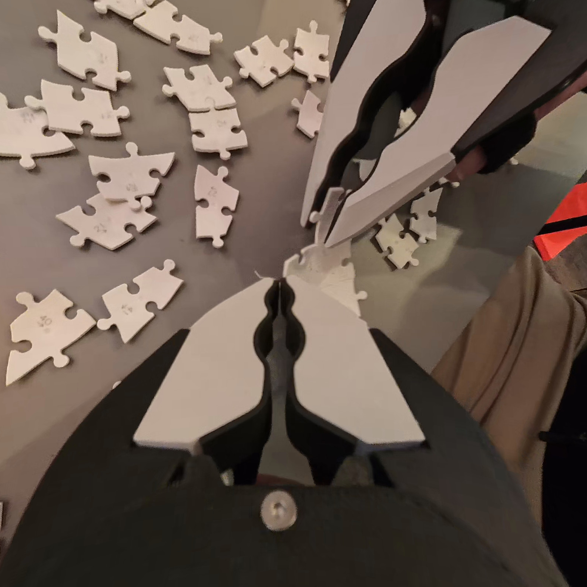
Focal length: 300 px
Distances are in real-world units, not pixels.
How much distance lies between the spot at (57, 318) and the spot at (408, 204), point to point? A rough figure will do. Answer in a sentence.
=> As the crow flies, the spot at (57, 318) to the spot at (408, 204) is 22 cm.
Where along the depth axis is the spot at (475, 90), counting from the camera? A rough figure will do. Answer in a sentence.
=> The estimated depth of the spot at (475, 90) from the camera is 11 cm.
Less than 50 cm from the camera: is that where the spot at (526, 364) is? True or false?
=> True
Guess how far the spot at (557, 418) is from the lens. A rough figure will do. Answer in a sentence.
=> The distance from the camera to the spot at (557, 418) is 26 cm.
Which one is closer to the lens, the spot at (346, 158) or the spot at (413, 308), in this image? Answer in a sentence.
=> In the depth comparison of the spot at (346, 158) and the spot at (413, 308), the closer one is the spot at (346, 158).
Depth estimate for the spot at (57, 318), please. A rough figure will do. Answer in a sentence.
=> The spot at (57, 318) appears at a camera distance of 13 cm.
Depth to the spot at (408, 204), please. A rough figure will do. Answer in a sentence.
=> The scene depth at the spot at (408, 204) is 22 cm.
